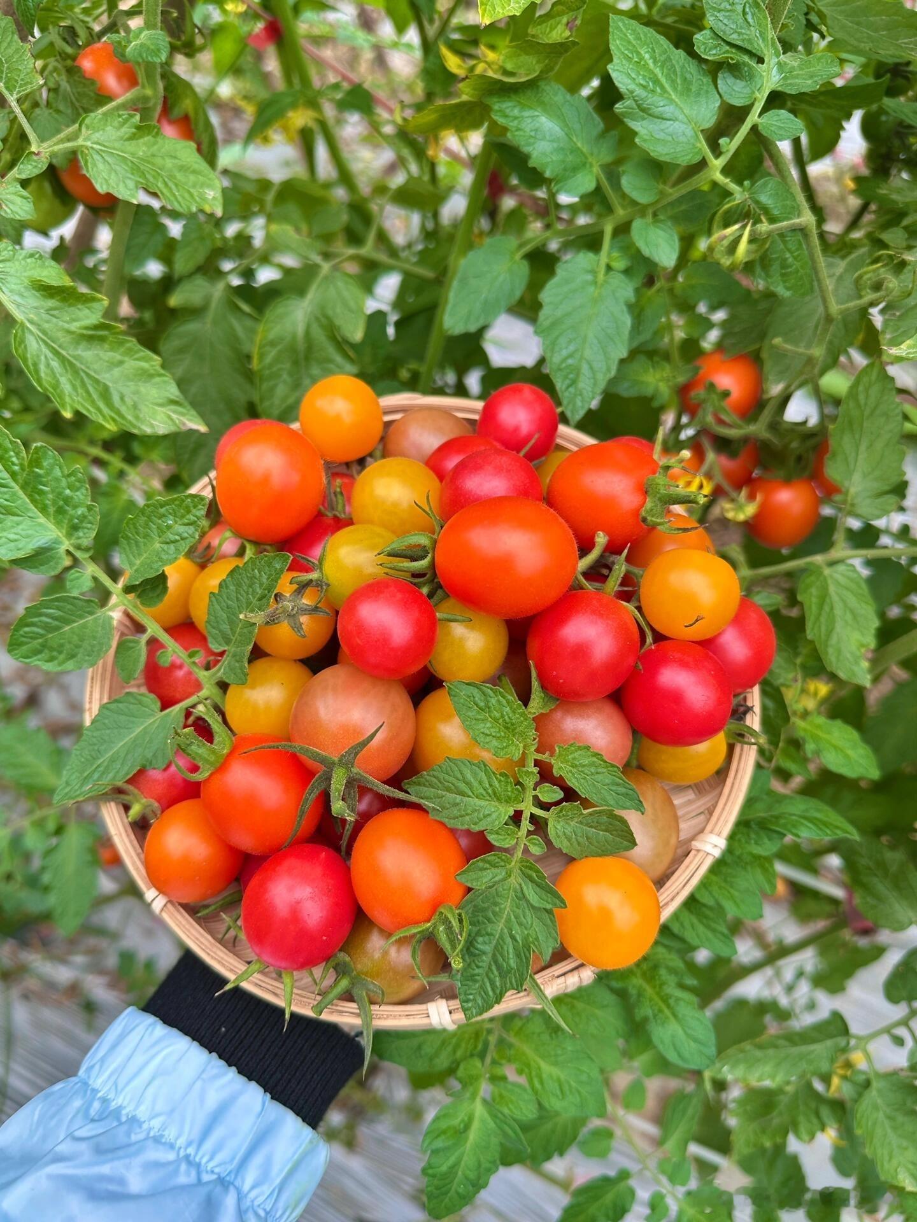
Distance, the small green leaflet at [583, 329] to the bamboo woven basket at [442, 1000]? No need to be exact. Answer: 22cm
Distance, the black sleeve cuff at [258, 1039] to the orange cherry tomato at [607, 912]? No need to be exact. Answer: 14cm
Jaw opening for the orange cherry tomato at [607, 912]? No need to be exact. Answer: 3cm
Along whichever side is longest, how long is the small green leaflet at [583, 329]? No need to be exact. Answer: 6cm
